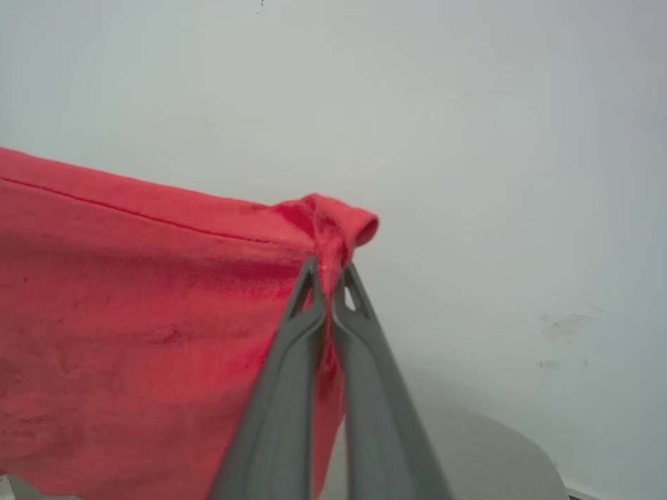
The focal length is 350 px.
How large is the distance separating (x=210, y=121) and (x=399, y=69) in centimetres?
35.7

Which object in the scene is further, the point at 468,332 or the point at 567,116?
the point at 468,332

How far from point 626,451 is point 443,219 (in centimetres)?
62.0

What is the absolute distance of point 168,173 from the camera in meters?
0.718

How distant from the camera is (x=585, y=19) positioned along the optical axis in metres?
0.435

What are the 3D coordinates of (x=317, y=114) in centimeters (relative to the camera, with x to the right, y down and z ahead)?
(-2.8, -23.1, 58.1)

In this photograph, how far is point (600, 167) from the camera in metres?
0.496

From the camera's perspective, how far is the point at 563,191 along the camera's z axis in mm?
523

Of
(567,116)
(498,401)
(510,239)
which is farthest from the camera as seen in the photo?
(498,401)

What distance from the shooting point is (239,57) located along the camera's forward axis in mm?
580

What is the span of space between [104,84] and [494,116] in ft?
2.430

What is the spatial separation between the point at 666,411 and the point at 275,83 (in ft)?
3.053

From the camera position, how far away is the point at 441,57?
0.498 m

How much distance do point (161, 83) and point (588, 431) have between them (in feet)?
3.566

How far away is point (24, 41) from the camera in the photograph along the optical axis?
26.90 inches

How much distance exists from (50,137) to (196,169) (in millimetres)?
412

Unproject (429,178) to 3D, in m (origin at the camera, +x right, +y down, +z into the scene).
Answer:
(0.159, -0.119, 0.572)

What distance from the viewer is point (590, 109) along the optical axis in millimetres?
471

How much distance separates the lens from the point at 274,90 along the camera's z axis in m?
0.586

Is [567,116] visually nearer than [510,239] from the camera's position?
Yes

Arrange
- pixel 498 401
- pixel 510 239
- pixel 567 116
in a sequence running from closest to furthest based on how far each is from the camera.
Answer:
pixel 567 116 → pixel 510 239 → pixel 498 401

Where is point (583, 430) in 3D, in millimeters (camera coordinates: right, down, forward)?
(503, 363, 685)

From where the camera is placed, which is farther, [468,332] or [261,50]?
[468,332]
